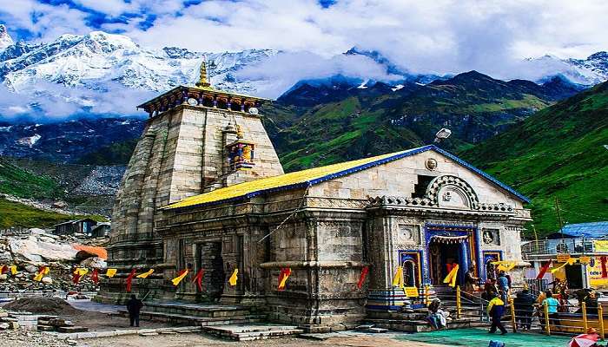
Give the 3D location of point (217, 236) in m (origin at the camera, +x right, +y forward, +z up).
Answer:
(-4.09, 28.64, -2.98)

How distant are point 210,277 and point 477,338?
44.9 feet

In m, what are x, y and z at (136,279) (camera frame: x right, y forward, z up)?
(-9.84, 35.62, -6.26)

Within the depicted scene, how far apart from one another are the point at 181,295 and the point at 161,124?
1305cm

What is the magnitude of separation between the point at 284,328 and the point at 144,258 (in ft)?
51.0

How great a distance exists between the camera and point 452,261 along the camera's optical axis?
92.3 feet

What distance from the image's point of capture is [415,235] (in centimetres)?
2530

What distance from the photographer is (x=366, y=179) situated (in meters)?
25.8

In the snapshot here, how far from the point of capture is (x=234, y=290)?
2703 cm

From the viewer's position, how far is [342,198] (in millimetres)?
24891

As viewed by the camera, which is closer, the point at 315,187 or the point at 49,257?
the point at 315,187

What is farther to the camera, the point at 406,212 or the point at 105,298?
the point at 105,298

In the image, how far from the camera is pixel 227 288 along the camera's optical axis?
90.6ft

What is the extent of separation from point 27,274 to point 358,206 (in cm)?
4013

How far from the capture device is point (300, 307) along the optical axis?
2412cm

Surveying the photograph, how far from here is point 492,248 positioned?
27.9 metres

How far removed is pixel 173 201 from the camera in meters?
34.8

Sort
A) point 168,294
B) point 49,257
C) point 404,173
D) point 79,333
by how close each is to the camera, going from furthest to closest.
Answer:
point 49,257 > point 168,294 > point 404,173 > point 79,333

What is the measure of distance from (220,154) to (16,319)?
16508mm

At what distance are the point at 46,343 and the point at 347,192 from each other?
1254 cm

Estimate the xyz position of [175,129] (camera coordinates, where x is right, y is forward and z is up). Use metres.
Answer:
(-8.08, 37.91, 2.75)

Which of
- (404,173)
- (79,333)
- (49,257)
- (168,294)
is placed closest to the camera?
(79,333)
